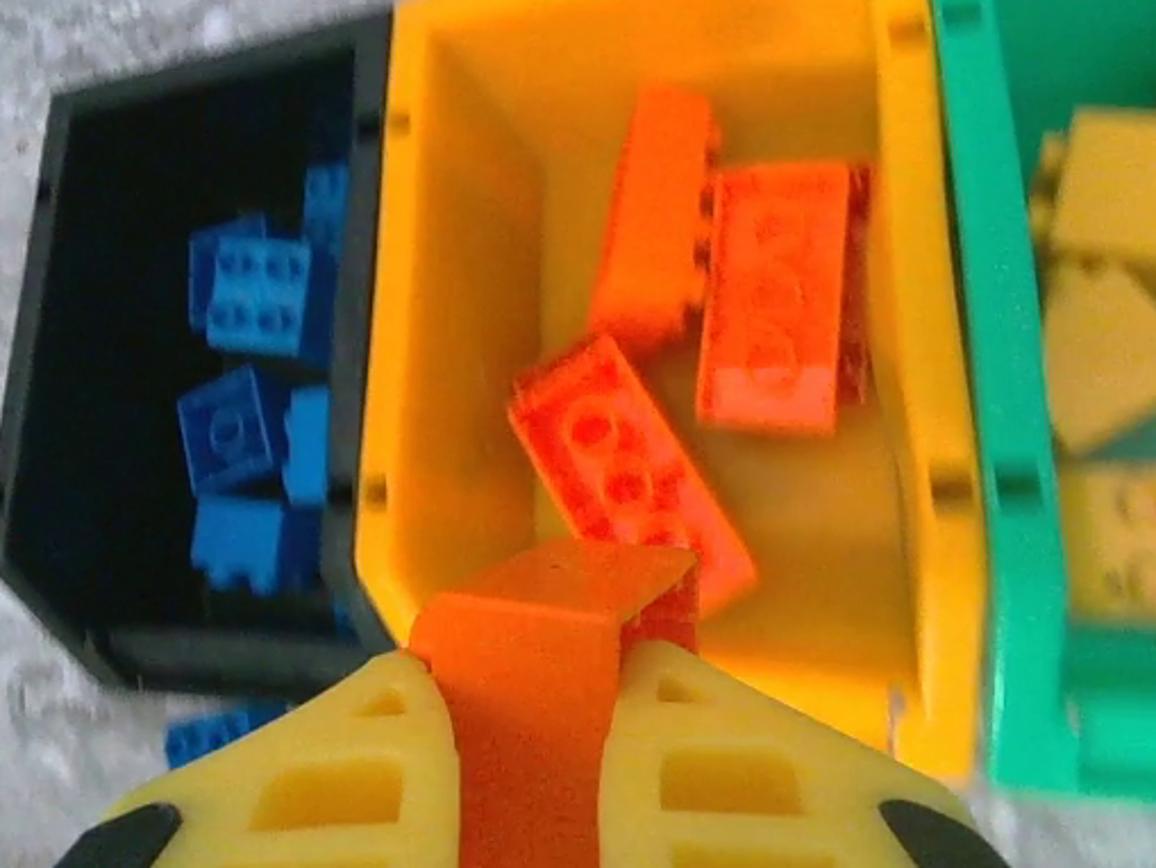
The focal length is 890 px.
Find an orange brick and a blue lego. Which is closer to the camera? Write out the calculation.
Orange brick: at (777, 248), depth ~ 21.5 cm
Blue lego: at (257, 544), depth ~ 25.8 cm
Depths: 21.5 < 25.8
Closer to the camera: orange brick
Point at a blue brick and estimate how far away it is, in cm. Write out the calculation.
Position in the image: (232, 419)
Endpoints: (226, 375), (247, 479)
Size in the image = sqrt((247 - 226)**2 + (479 - 375)**2) = 106 px
Actual size ~ 3.5 cm
Depth = focal length * actual size / size in the image = 890 * 3.5 / 106 = 29.4 cm
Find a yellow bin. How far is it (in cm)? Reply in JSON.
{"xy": [789, 14], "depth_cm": 20.4}
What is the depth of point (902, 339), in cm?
15.9
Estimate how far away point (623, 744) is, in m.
0.071
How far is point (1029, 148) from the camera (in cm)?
22.1
